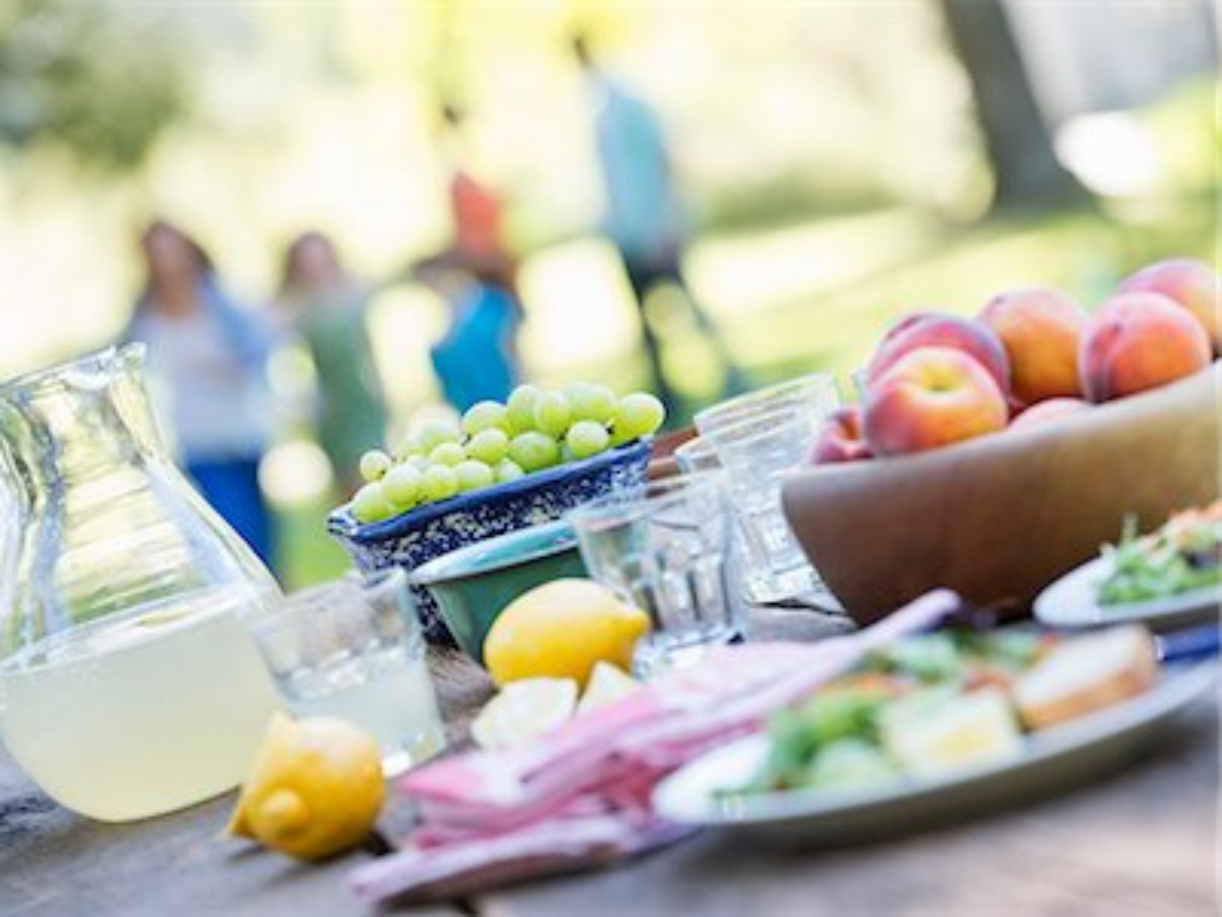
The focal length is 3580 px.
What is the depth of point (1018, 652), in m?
1.384
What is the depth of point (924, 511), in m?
1.562
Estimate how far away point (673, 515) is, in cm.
159.4
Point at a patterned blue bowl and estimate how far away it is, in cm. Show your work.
Position in the image: (484, 518)
Edge pixels: (355, 563), (649, 456)
Apparent span = √((649 - 355)² + (563 - 456)²) = 313 px
Real span ≈ 16.5 cm
Distance from the camera = focal length × real span / apparent span = 3580 × 16.5 / 313 = 188.7 cm
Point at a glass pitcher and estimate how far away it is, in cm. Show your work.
Position in the image: (99, 597)
Edge pixels: (13, 383), (178, 805)
Apparent span = √((178 - 13)² + (805 - 383)²) = 453 px
Real span ≈ 22.7 cm
Distance from the camera = focal length × real span / apparent span = 3580 × 22.7 / 453 = 179.4 cm
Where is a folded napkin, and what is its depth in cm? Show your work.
Position in the image: (606, 768)
Edge pixels: (355, 891), (954, 597)
Apparent span = √((954 - 355)² + (891 - 597)²) = 667 px
Real span ≈ 27.1 cm
Distance from the camera = focal length × real span / apparent span = 3580 × 27.1 / 667 = 145.5 cm
